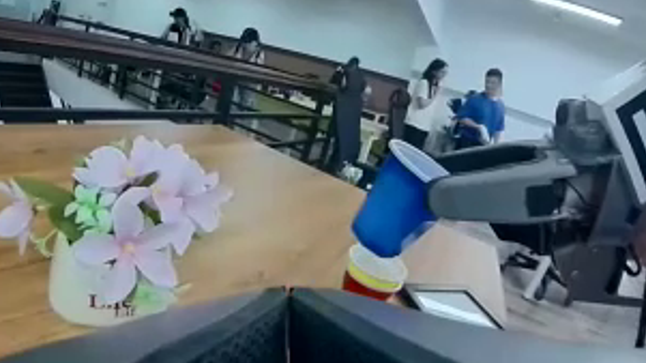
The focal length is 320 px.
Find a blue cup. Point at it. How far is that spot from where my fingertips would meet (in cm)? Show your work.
Where the fingertips would meet: pixel (305, 284), depth ≈ 11.0 cm
Blue cup: pixel (393, 215), depth ≈ 22.4 cm
Ahead = object depth - fingertip depth = 22.4 - 11.0 = 11.4 cm
Right of the fingertips ≈ 7.2 cm
Down from the fingertips ≈ 0.5 cm
Total distance = √(ahead² + right² + down²) = √(11.4² + 7.2² + 0.5²) = 13.5 cm
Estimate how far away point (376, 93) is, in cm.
528.3
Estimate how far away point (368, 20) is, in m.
5.301
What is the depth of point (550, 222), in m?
0.188
